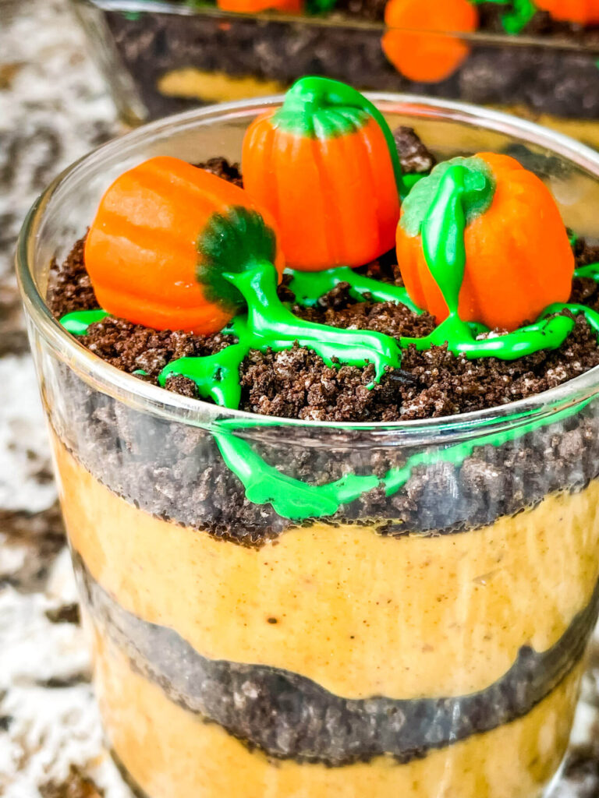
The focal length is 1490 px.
Can I get the width of the orange pumpkin candy with green stem near [175, 245]? A rough figure will do. Answer in a sentence. The real width of the orange pumpkin candy with green stem near [175, 245] is roughly 2cm.
How far into the scene is the green icing drizzle near [352, 485], counting from the camera? A rough figure will do. Answer in a sentence. From the viewpoint of this photo, the green icing drizzle near [352, 485] is 15cm away.
Camera distance of the orange pumpkin candy with green stem near [175, 245]? A rough figure will do. Answer in a sentence. The picture puts the orange pumpkin candy with green stem near [175, 245] at a depth of 17cm.
Estimate depth: the green frosting vine near [356, 281]. A rough figure will do. Answer in a sentence. The picture puts the green frosting vine near [356, 281] at a depth of 19cm.
